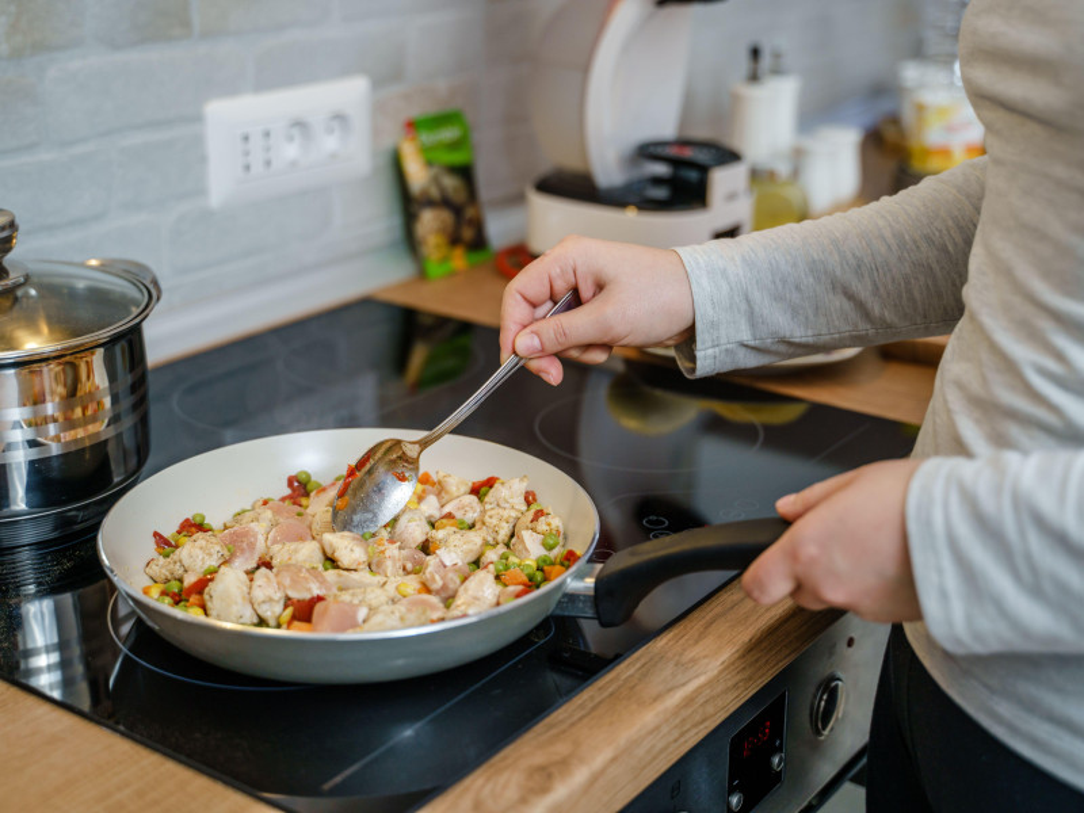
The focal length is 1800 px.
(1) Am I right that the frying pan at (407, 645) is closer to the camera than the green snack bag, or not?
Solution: yes
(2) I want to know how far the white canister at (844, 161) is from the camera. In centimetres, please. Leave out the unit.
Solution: 185.4
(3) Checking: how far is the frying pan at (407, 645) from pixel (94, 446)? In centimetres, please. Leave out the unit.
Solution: 26.8
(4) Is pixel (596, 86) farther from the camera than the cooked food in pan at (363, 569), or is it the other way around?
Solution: pixel (596, 86)
